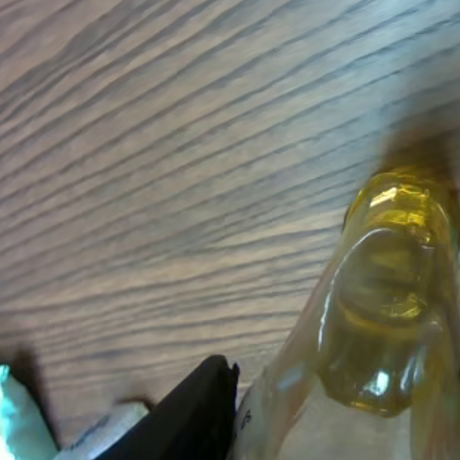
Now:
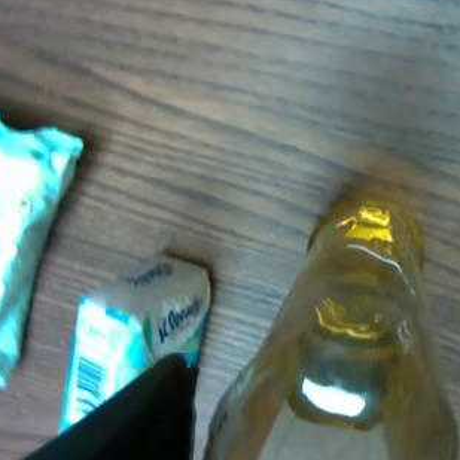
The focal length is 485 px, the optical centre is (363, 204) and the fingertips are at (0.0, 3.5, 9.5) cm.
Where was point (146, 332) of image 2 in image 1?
out of view
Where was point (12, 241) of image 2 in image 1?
[7, 453]
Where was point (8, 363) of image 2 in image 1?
out of view
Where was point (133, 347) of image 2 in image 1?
out of view
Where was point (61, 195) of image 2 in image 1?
[28, 402]
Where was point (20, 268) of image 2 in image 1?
out of view
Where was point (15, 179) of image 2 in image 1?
out of view
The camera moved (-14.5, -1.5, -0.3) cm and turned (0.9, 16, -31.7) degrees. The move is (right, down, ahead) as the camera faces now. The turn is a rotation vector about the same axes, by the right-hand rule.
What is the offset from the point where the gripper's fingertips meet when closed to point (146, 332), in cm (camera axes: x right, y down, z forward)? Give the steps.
In image 1: out of view, so can't triangulate
Depth ≈ 15.8 cm
Right of the camera = (x − centre x) × depth ÷ focal length = (146 − 363) × 15.8 ÷ 485 = -7.1 cm
Down from the camera = (y − centre y) × depth ÷ focal length = (332 − 204) × 15.8 ÷ 485 = 4.2 cm
Offset = (right, down, depth) − fingertips = (-7.1, 4.2, 15.8) − (0.0, 3.5, 9.5) = (-7.1, 0.7, 6.3) cm
Between the fingers? no
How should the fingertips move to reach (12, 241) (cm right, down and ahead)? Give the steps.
In image 1: (7, 453)
Lens distortion: small
Corrected for the turn = (7, 453) rotated by (-0.9, -16, 31.7) degrees = (-390, 201)
Parallax in x = -390 − 12 = -402 px
Pixels from centre = -390 − 363 = -753 px
Depth = (focal length × move right − pixels from centre × move ahead) ÷ parallax = (485 × (-14.5) − (-753) × (-0.3)) ÷ (-402) = (-7032.5 − 225.9) ÷ (-402) = -7258.4 ÷ (-402) = 18.1 cm
Right of the camera ≈ -13.3 cm
Down from the camera ≈ 1.4 cm
Offset = (right, down, depth) − fingertips = (-13.3, 1.4, 18.1) − (0.0, 3.5, 9.5) = (-13.3, -2.1, 8.6) cm
Between the fingers? no
